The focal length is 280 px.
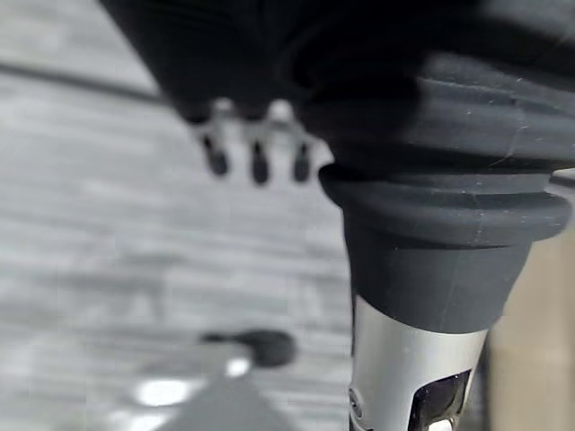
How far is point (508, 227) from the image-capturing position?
0.07m

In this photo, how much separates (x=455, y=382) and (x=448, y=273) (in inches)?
1.80

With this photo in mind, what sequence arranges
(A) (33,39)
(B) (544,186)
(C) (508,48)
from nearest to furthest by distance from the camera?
1. (C) (508,48)
2. (B) (544,186)
3. (A) (33,39)

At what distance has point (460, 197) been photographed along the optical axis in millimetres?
77

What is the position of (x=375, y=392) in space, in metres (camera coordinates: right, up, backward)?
(0.032, -0.063, -0.111)

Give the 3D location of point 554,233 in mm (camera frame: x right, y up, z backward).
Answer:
(68, 0, -73)

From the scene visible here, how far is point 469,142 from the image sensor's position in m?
0.07

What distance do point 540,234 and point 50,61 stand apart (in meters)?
0.50

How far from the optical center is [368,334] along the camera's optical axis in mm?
108

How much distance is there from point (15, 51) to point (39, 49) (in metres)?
0.03

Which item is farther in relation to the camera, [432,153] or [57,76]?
[57,76]

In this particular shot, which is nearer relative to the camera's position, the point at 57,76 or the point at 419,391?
the point at 419,391

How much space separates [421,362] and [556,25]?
3.93 inches

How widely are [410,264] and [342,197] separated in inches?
1.18

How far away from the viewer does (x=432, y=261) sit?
86 millimetres

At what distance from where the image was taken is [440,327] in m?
0.09

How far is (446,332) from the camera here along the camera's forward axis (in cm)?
9.5

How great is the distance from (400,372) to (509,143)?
8.1 cm

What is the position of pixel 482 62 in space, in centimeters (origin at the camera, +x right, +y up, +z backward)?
(4.3, 3.9, -6.4)

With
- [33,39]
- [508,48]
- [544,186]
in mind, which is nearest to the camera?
[508,48]

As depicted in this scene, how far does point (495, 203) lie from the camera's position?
0.08m

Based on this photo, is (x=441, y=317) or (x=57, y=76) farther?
(x=57, y=76)

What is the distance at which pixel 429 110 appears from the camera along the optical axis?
6.6 centimetres
